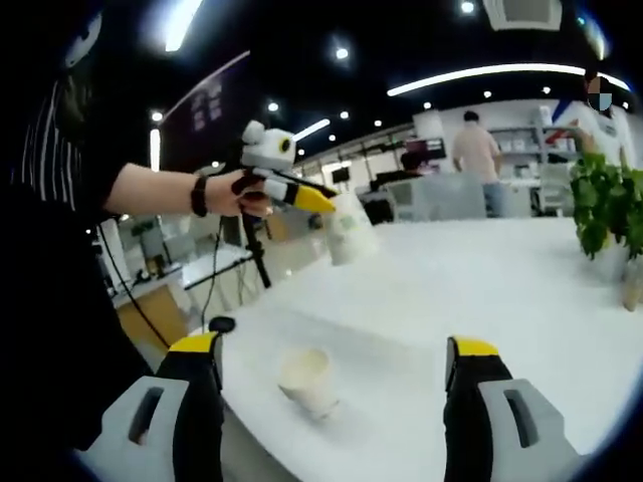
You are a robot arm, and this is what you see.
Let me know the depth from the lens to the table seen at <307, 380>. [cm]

19.3

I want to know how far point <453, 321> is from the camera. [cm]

34.9

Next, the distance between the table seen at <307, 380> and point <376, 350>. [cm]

19.0

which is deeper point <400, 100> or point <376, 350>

point <400, 100>

